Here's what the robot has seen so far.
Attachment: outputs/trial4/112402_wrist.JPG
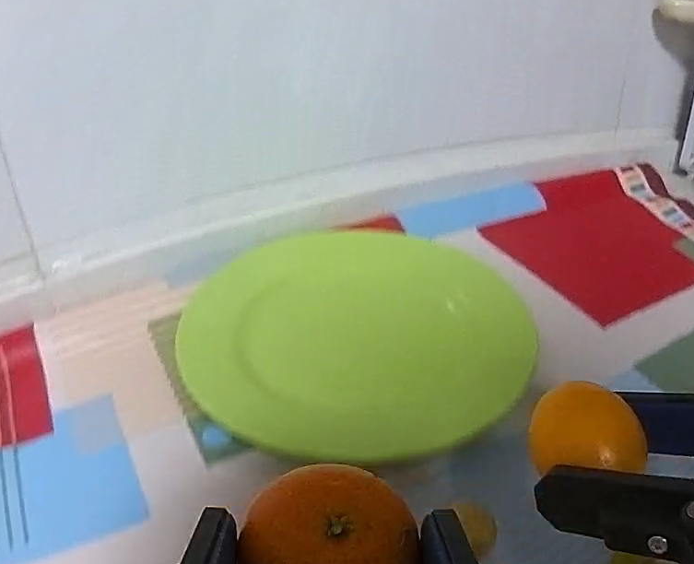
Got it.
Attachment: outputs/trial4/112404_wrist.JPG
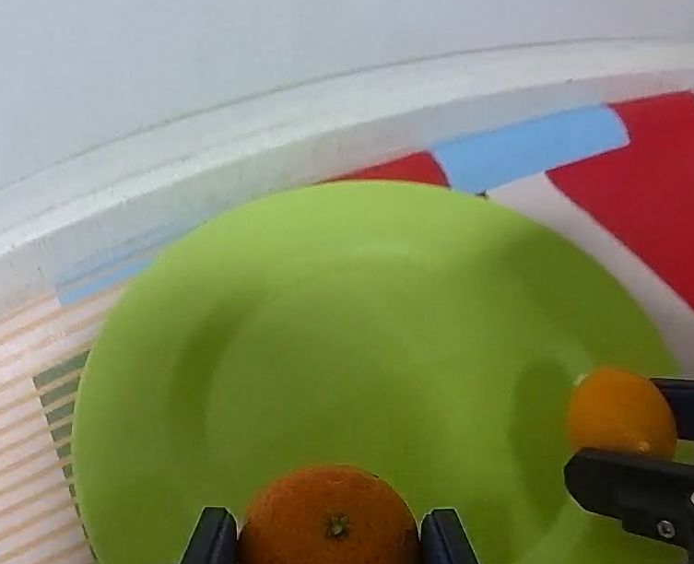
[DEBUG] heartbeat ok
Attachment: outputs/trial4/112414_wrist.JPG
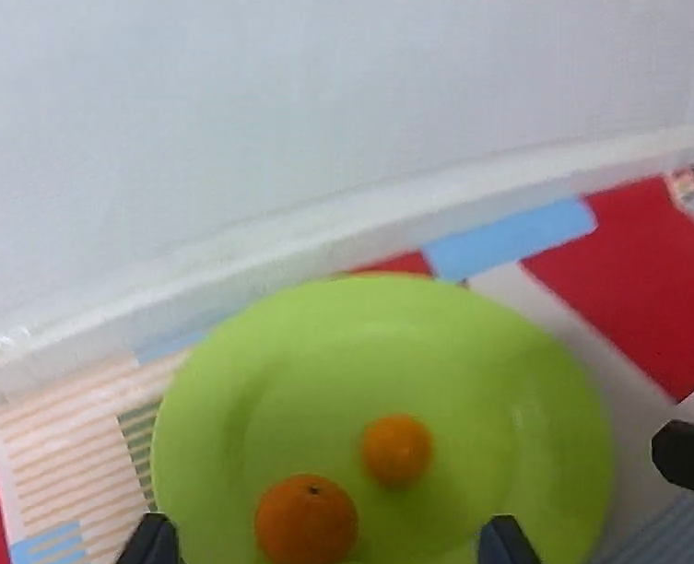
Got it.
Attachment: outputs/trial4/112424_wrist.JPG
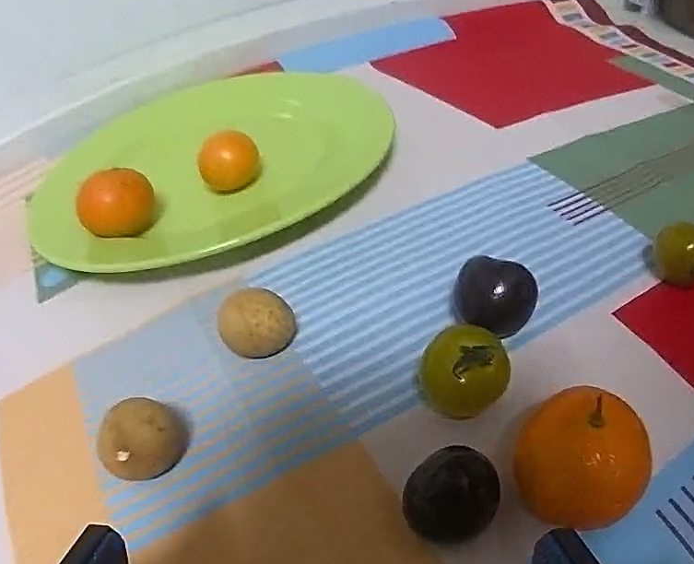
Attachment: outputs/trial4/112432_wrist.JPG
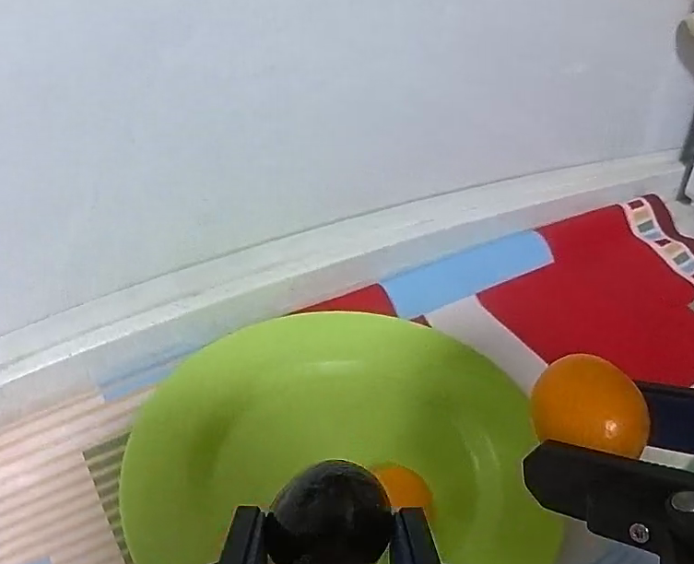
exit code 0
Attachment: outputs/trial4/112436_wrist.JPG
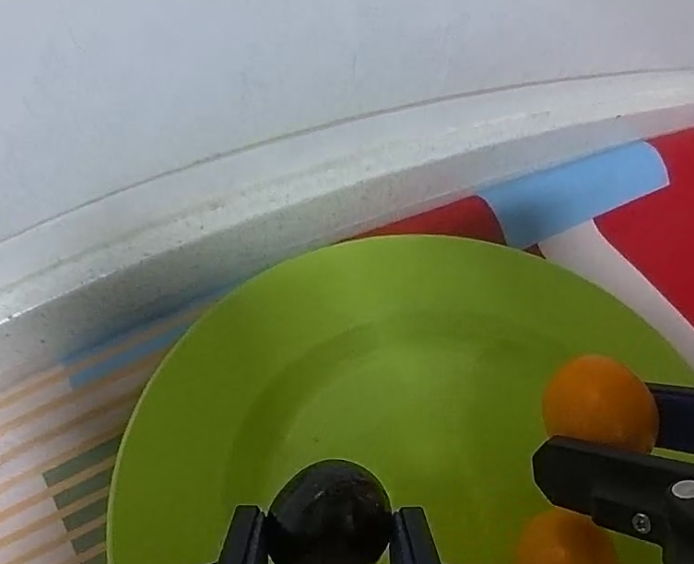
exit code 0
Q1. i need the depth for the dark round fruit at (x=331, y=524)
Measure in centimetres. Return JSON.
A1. {"estimate_cm": 10}

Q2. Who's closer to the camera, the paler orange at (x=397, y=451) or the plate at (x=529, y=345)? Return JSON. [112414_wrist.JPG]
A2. {"estimate": "paler orange"}

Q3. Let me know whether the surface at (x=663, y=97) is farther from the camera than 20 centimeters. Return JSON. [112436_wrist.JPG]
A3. {"estimate": true}

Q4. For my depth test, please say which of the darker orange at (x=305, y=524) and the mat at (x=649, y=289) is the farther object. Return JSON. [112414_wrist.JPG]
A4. {"estimate": "mat"}

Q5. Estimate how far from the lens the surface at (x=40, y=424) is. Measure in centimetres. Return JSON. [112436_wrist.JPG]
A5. {"estimate_cm": 17}

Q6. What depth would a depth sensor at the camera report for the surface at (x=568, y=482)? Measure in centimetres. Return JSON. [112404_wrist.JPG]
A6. {"estimate_cm": 14}

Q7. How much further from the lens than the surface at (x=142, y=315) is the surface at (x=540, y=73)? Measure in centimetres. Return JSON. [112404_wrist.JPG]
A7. {"estimate_cm": 11}

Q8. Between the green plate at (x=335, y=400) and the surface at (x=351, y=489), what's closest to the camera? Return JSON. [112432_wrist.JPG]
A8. {"estimate": "surface at (x=351, y=489)"}

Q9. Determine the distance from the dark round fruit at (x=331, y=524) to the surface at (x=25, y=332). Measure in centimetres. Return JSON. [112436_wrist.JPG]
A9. {"estimate_cm": 13}

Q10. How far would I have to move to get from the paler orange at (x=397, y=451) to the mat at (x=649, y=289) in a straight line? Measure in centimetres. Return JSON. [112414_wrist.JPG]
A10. {"estimate_cm": 24}

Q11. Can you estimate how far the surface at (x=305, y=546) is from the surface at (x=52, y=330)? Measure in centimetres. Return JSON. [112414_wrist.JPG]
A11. {"estimate_cm": 18}

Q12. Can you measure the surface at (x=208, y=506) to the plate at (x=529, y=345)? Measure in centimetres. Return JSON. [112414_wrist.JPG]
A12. {"estimate_cm": 19}

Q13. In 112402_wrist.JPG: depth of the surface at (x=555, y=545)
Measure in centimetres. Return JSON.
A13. {"estimate_cm": 23}

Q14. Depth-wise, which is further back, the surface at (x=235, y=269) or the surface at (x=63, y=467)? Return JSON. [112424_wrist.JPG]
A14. {"estimate": "surface at (x=235, y=269)"}

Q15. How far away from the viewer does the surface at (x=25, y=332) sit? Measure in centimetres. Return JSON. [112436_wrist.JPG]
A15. {"estimate_cm": 16}

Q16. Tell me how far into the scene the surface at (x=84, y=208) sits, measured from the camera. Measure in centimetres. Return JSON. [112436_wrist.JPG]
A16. {"estimate_cm": 17}

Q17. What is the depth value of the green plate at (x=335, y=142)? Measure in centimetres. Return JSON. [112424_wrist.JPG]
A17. {"estimate_cm": 31}

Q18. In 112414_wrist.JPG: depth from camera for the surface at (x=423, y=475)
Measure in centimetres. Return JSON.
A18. {"estimate_cm": 25}

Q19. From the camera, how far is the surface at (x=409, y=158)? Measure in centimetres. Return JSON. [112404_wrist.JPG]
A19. {"estimate_cm": 28}

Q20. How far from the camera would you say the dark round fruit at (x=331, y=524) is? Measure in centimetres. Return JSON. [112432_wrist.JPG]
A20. {"estimate_cm": 10}

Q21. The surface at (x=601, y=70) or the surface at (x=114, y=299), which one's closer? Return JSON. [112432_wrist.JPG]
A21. {"estimate": "surface at (x=114, y=299)"}

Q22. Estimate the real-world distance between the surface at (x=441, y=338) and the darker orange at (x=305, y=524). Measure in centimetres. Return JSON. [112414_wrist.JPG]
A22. {"estimate_cm": 15}

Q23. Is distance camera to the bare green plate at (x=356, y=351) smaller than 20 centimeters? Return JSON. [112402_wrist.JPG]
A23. {"estimate": false}

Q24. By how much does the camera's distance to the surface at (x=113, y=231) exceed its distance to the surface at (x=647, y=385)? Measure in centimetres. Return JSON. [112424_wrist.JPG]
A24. {"estimate_cm": 8}

